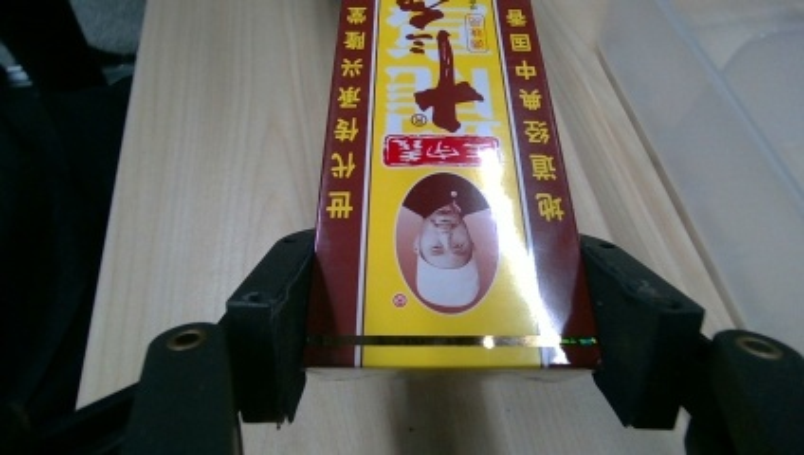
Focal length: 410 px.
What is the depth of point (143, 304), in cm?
15.0
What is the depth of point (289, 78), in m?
0.200
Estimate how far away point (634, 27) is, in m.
0.165
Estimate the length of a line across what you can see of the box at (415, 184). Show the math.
Actual size ≈ 5.1 cm
Edge pixels: (321, 184), (566, 184)
Size in the image = 566 - 321 = 245 px
